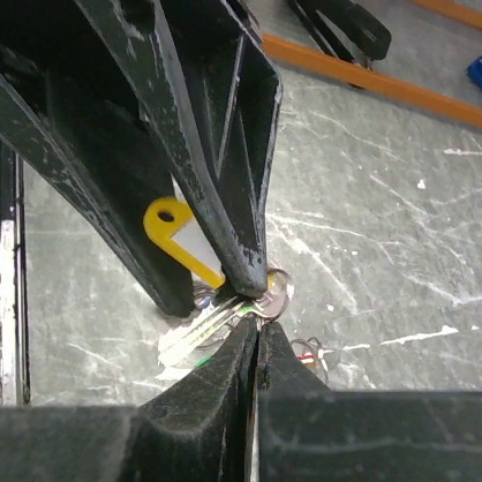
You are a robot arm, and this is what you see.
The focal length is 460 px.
Query: A hand sweeping in sideways from the right side of the frame would come level with which one first, the yellow tag located at (171, 225) or the silver key located at (268, 308)?
Result: The silver key
Query: If I put my fingers on the left side of the silver key located at (268, 308), from the camera's view, are they between the silver key located at (268, 308) and the yellow tag located at (171, 225)?
Result: Yes
